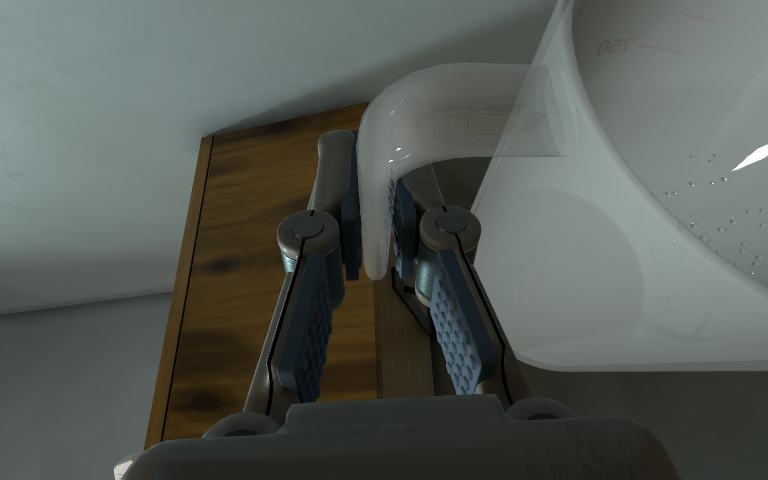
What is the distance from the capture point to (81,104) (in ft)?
1.495

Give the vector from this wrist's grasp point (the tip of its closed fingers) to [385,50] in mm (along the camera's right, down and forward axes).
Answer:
(4, -165, 273)

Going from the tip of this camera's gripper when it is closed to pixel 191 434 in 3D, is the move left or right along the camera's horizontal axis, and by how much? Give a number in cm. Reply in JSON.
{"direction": "left", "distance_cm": 15.9}

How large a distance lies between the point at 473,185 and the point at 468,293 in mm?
561

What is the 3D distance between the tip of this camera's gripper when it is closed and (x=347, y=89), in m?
0.348

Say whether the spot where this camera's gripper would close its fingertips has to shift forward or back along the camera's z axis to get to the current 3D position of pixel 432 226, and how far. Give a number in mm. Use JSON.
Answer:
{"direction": "back", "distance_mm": 33}

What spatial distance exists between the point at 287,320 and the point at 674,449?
0.770m

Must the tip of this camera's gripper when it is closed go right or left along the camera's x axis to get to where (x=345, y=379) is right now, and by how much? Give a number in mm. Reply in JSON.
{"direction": "left", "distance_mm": 28}

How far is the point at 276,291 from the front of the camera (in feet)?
1.290

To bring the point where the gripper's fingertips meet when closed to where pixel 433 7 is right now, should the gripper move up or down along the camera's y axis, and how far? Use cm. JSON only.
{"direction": "up", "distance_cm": 18.5}

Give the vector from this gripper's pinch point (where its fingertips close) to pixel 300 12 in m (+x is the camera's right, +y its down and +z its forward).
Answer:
(-0.070, -0.181, 0.234)

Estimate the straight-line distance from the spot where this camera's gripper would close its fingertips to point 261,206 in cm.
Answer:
32.9

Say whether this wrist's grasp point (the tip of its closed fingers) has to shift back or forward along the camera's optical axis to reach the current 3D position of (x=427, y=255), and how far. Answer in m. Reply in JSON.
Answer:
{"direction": "back", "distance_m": 0.031}

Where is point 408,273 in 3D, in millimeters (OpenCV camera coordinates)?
(7, 10, 121)

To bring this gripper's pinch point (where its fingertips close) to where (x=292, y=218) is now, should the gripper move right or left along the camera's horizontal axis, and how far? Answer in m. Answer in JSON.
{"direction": "left", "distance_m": 0.020}

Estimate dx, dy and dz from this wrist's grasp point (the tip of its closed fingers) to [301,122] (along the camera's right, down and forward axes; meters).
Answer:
(-0.090, -0.114, 0.340)

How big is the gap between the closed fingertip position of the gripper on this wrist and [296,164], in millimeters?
335

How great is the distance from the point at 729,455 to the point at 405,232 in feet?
2.532

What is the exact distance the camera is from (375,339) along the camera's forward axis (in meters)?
0.351

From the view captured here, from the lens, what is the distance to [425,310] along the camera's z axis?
0.791 m
